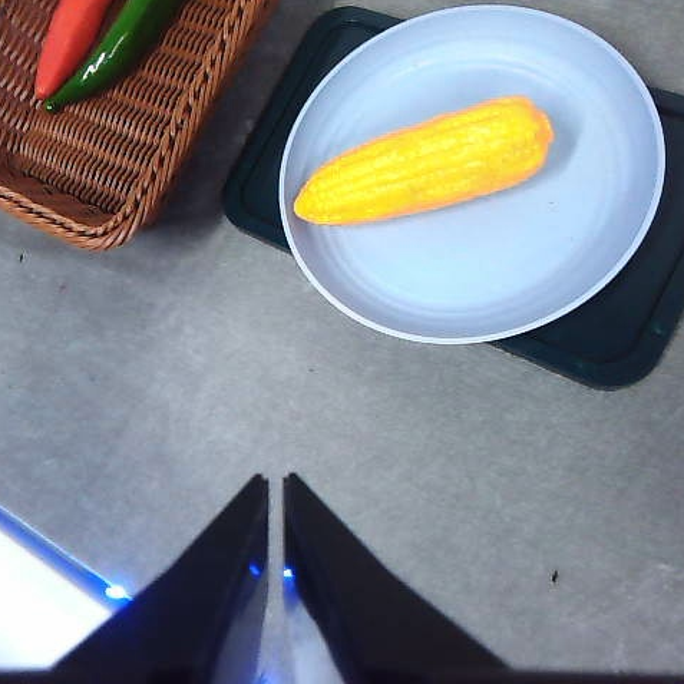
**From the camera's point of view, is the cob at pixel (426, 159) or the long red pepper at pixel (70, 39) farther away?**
The long red pepper, I'd say.

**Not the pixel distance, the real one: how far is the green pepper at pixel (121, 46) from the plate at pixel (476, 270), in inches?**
approx 10.8 in

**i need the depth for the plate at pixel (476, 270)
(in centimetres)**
Roughly 35.6 cm from the viewpoint.

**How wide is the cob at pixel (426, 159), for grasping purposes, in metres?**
0.044 m or so.

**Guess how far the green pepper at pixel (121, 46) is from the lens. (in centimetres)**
The camera is 43.2 cm from the green pepper at pixel (121, 46).

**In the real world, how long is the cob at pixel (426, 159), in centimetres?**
It comes to about 13.7 cm.

